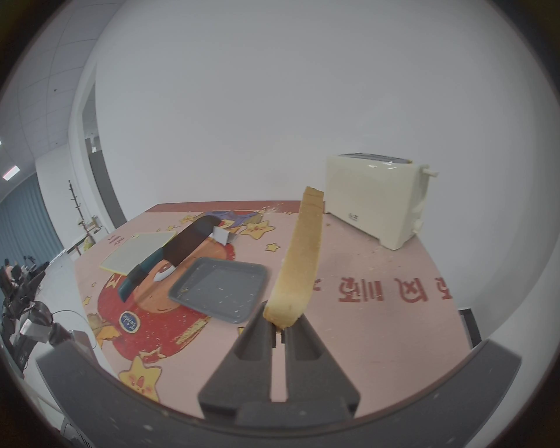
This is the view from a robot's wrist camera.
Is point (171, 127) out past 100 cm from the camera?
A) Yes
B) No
B
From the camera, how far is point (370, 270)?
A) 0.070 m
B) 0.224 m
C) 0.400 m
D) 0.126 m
B
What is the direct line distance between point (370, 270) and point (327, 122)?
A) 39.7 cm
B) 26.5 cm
A
